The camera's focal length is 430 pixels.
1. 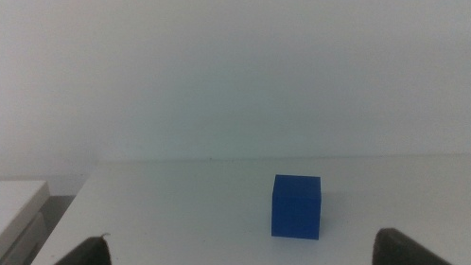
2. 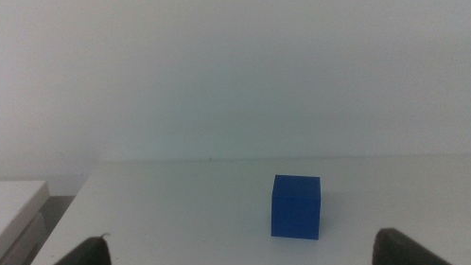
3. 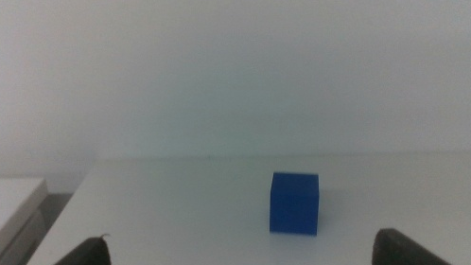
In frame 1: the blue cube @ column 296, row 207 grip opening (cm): 5.1
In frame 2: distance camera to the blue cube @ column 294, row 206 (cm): 44.9
